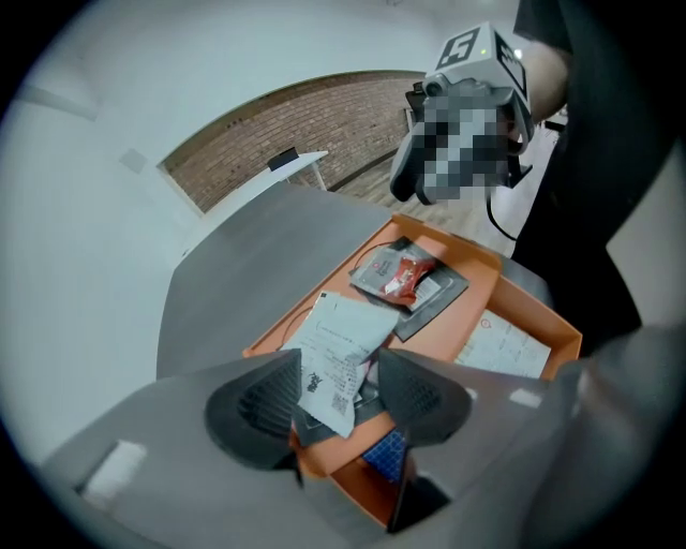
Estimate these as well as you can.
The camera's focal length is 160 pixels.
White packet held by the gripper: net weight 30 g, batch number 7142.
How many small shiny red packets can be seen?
There is one small shiny red packet.
How far off is pixel (352, 181) from the red packet at (413, 275) (millimetres)?
2244 mm
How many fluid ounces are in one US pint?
16 fluid ounces
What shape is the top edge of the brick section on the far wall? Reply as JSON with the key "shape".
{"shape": "curved"}
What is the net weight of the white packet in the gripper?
30 g
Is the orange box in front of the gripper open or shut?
open
